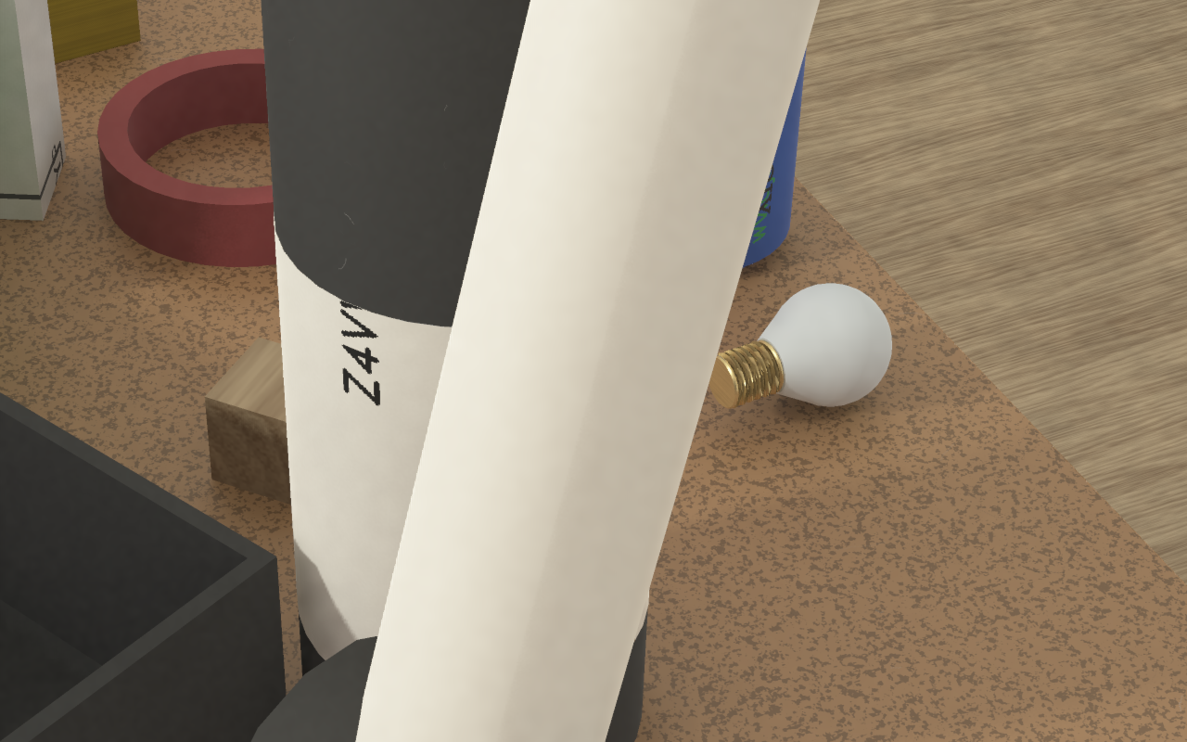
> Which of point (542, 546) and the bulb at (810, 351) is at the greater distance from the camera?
bulb at (810, 351)
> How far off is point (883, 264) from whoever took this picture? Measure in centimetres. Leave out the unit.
209.1
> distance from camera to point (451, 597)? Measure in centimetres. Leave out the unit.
43.2
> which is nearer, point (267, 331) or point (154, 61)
point (267, 331)
